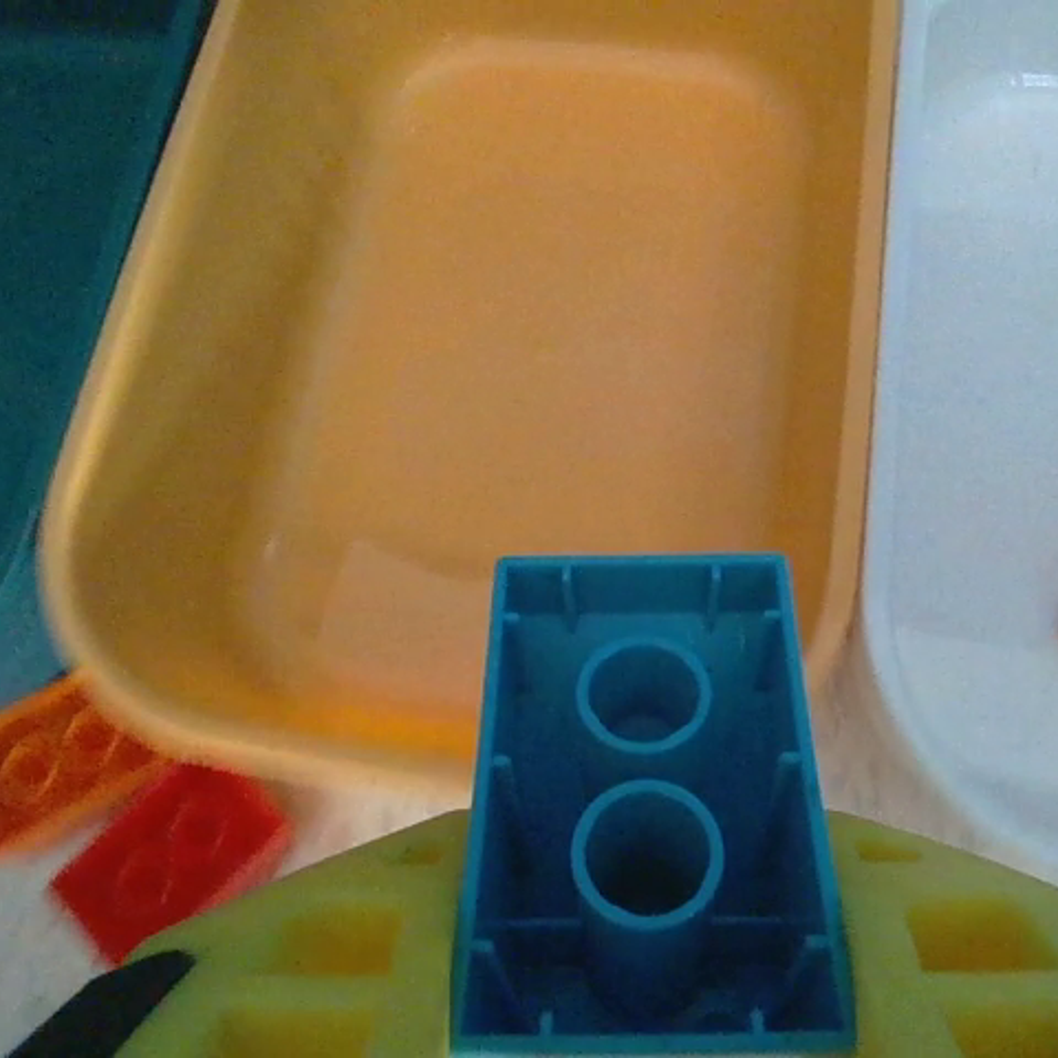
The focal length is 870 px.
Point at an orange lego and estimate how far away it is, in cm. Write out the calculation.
Position in the image: (45, 761)
Endpoints: (15, 705), (79, 822)
Size in the image = sqrt((79 - 15)**2 + (822 - 705)**2) = 133 px
Real size ~ 3.3 cm
Depth = focal length * real size / size in the image = 870 * 3.3 / 133 = 21.6 cm
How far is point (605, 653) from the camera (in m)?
0.083
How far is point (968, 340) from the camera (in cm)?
24.6
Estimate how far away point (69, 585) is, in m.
0.169
